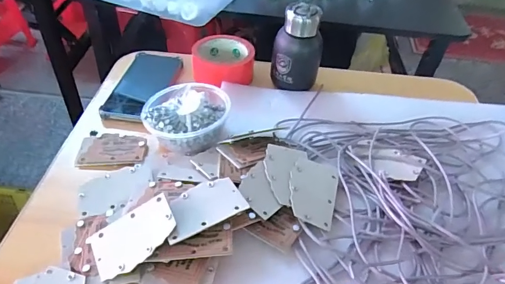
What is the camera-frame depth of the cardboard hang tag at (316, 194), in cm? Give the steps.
Opposite edges: (314, 161), (315, 226)
Actual size across the view ≈ 7.2 cm
Size in pixels = √((315 − 314)² + (226 − 161)²) = 65 px
Focal length ≈ 390 px
Distance from the camera = focal length × actual size ÷ size in pixels = 390 × 7.2 ÷ 65 = 43.2 cm
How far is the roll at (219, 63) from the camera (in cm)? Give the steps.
Opposite edges: (191, 59), (254, 59)
Actual size across the view ≈ 10.1 cm
Size in pixels = 254 − 191 = 63 px
Distance from the camera = focal length × actual size ÷ size in pixels = 390 × 10.1 ÷ 63 = 62.5 cm
